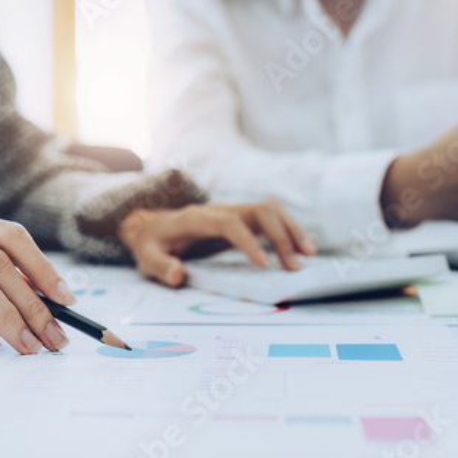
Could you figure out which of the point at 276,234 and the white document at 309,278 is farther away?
The point at 276,234 is deeper.
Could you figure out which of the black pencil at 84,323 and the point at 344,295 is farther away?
The point at 344,295 is deeper.
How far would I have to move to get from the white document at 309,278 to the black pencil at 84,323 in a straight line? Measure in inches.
8.0in
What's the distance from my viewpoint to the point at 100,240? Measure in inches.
42.4in.
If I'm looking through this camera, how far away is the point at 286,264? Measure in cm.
It's 94.2cm away.
